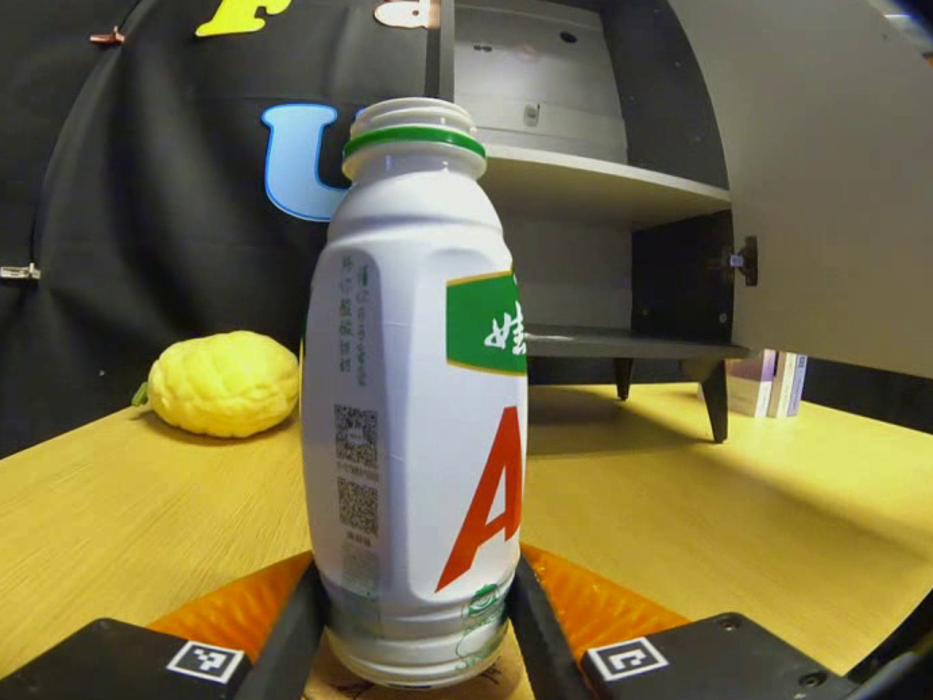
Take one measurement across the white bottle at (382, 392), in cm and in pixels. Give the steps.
True size ≈ 5.4 cm
Edge pixels: (302, 388), (525, 400)
Size in pixels = √((525 − 302)² + (400 − 388)²) = 223 px
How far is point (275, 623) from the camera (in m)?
0.09
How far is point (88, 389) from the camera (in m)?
0.73
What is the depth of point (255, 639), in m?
0.08
